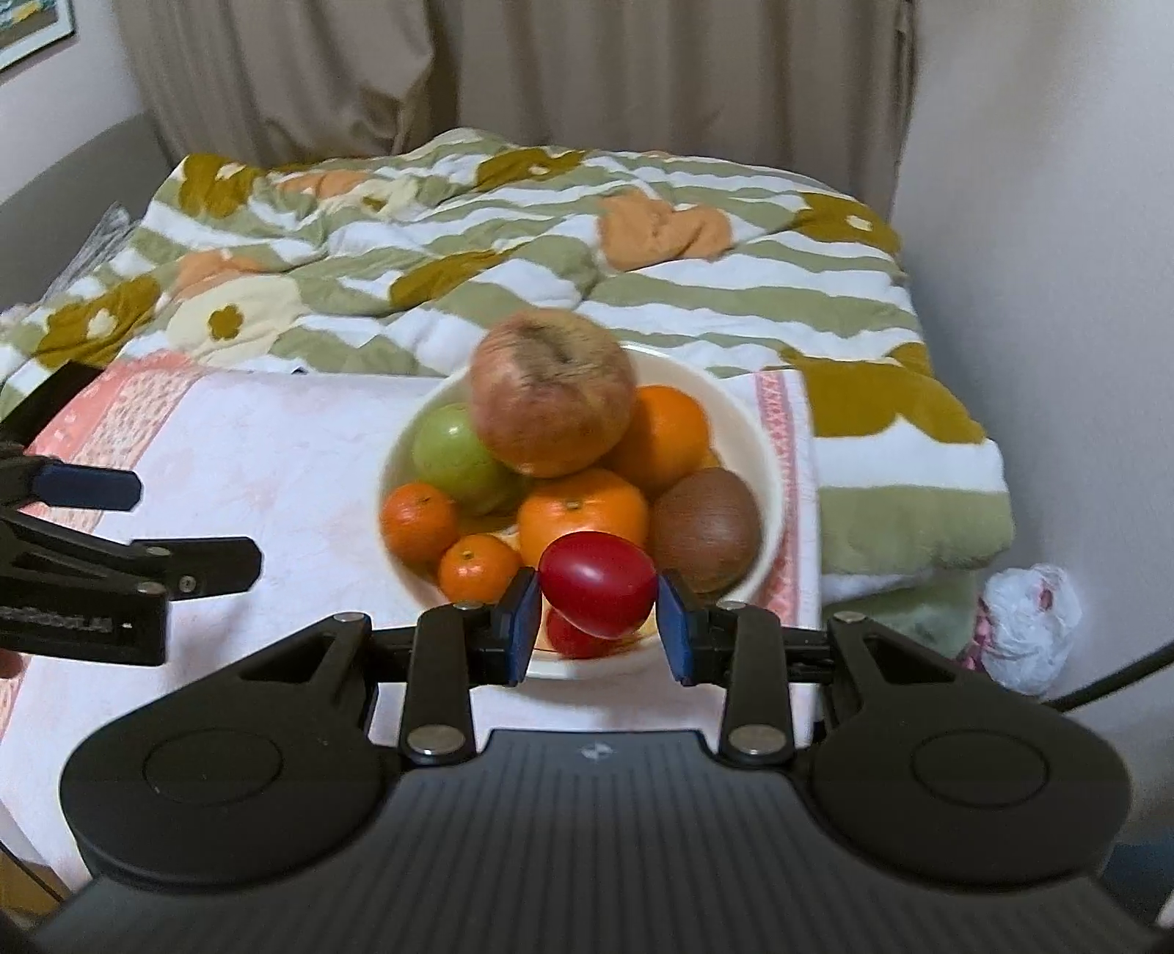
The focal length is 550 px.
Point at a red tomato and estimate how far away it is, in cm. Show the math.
Location: (598, 591)
Endpoints: (578, 629), (614, 536)
Span in the image = √((614 - 578)² + (629 - 536)²) = 100 px
Physical span ≈ 2.6 cm
Depth = focal length × physical span / span in the image = 550 × 2.6 / 100 = 14.3 cm
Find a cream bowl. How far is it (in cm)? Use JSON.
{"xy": [763, 448], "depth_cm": 26.6}
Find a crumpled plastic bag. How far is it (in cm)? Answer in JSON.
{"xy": [1027, 624], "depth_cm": 46.2}
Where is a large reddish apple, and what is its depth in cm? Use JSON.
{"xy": [552, 392], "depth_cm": 20.0}
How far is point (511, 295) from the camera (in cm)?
67.5
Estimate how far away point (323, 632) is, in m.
0.09
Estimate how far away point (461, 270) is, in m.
0.75
